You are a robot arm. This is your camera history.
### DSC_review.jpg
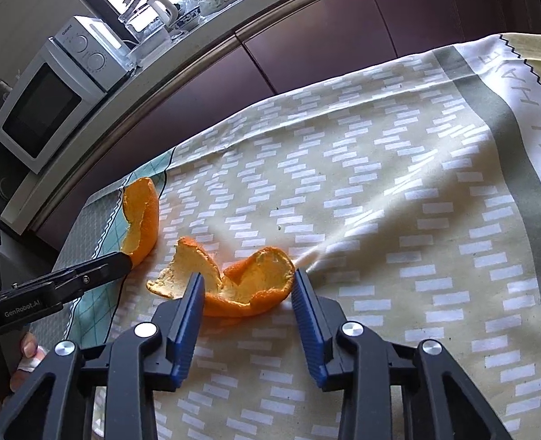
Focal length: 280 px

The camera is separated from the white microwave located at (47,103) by 52.9 centimeters.
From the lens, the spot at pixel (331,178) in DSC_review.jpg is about 16.2 centimeters away.
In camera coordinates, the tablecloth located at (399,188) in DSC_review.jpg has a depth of 13.0 centimeters.
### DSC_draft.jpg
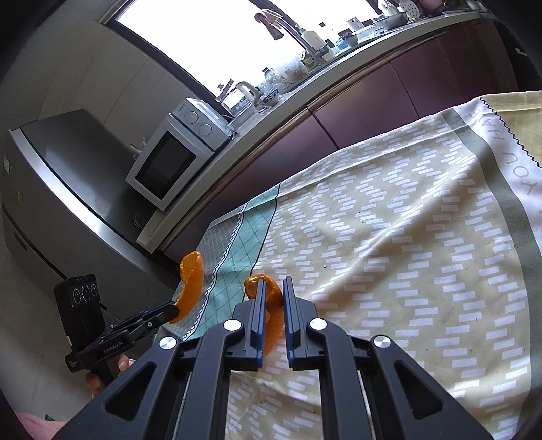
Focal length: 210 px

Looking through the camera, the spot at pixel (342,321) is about 14.1 centimeters away.
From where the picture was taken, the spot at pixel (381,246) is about 14.8 centimeters away.
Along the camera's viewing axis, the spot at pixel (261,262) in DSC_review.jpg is 13.1 centimeters out.
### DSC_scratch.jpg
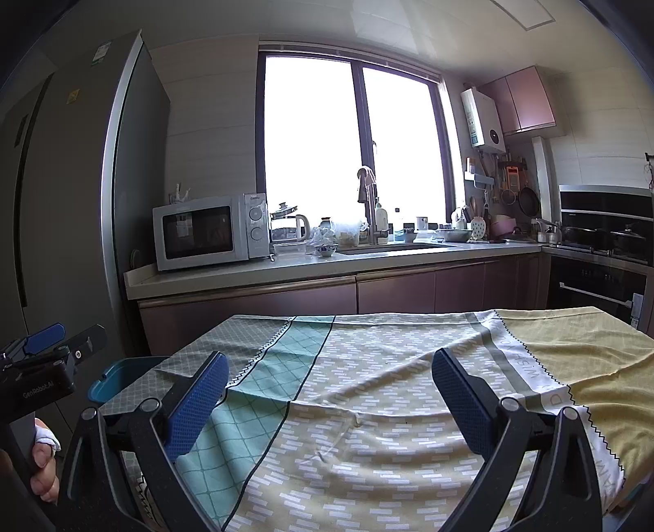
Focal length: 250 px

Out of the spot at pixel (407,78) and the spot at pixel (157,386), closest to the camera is the spot at pixel (157,386).
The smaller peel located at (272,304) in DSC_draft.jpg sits 12.4 centimeters from the camera.
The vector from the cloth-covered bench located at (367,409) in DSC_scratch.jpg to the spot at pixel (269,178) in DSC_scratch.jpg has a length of 138.4 centimeters.
